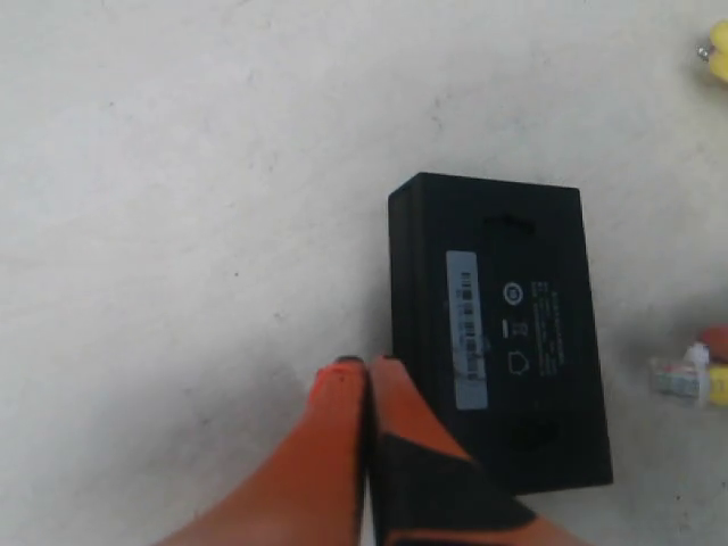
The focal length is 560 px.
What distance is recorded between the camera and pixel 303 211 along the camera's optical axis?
161mm

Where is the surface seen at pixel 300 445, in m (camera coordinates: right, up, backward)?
(-0.009, -0.028, -0.081)

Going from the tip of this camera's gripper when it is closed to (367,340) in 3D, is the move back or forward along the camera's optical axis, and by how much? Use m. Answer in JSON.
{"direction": "forward", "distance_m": 0.040}

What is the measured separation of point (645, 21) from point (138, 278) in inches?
8.39

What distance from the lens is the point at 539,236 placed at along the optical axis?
15.7 centimetres

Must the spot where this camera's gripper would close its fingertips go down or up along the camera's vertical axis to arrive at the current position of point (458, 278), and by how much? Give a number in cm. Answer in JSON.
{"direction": "up", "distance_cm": 2.4}

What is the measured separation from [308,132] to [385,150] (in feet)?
0.080

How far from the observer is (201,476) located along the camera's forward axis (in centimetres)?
13.8

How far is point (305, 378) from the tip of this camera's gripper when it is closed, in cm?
3.6

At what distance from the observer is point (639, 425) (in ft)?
0.610

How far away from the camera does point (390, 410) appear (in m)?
0.091

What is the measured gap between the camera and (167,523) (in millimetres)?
134

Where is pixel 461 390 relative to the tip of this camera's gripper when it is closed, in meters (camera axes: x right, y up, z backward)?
(0.023, -0.004, -0.020)

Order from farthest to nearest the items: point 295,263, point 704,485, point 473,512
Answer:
point 704,485 > point 295,263 > point 473,512

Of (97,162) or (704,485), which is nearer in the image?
(97,162)

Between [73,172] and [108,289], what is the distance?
0.031 metres

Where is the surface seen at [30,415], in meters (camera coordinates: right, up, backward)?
(-0.076, -0.038, -0.129)

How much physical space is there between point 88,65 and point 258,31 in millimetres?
48

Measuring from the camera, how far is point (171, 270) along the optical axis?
146mm

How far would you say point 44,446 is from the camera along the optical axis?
0.422 feet

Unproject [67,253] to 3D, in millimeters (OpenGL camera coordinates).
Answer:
(-72, -1, -138)

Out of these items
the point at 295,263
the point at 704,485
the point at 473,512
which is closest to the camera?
the point at 473,512

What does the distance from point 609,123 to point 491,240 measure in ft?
0.299

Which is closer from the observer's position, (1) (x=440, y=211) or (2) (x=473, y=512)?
(2) (x=473, y=512)

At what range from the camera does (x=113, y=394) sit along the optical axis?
0.135m
